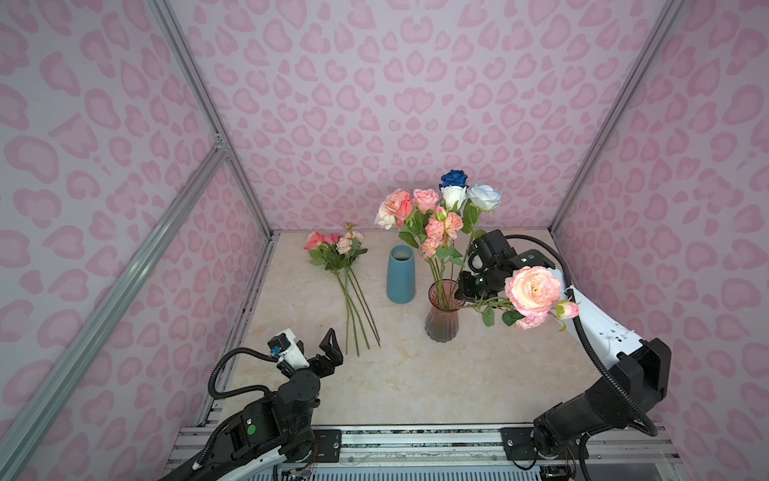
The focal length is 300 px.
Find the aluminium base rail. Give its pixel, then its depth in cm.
(333, 453), 73.5 cm
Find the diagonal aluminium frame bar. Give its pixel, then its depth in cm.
(94, 331), 52.7 cm
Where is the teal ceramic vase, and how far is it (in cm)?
(401, 277), 93.3 cm
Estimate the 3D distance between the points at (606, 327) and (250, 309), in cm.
100.6
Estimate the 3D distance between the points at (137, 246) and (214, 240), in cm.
28.0
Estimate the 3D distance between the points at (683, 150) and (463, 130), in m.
0.548
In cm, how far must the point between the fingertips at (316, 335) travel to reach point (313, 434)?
21.3
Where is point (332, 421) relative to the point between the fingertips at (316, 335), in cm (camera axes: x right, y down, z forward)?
2.6, 24.4, 5.7
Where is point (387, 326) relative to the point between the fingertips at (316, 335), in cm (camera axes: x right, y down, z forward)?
16.8, 3.1, 22.8
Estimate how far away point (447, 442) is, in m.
0.763
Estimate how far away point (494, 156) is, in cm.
102.1
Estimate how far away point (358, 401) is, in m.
0.825
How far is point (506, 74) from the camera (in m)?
0.835
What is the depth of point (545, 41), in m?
0.776
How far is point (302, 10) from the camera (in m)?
0.729
